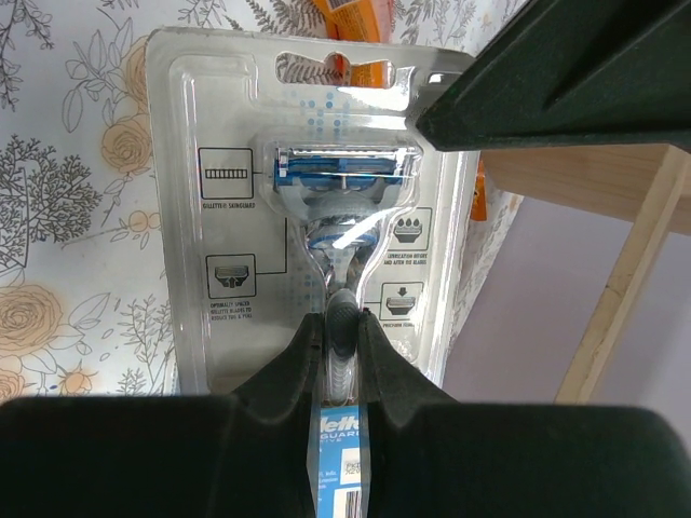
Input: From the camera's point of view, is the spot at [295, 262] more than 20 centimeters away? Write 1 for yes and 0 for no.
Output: 0
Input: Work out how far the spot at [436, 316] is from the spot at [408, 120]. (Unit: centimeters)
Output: Best guess: 7.4 centimeters.
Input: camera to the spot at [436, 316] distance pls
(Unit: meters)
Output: Roughly 0.165 meters from the viewpoint.
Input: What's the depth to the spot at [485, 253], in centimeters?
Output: That's 66.3 centimeters.
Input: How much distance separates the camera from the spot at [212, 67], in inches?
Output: 4.7 inches from the camera.
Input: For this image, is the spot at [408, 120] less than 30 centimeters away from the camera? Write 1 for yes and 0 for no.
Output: 1
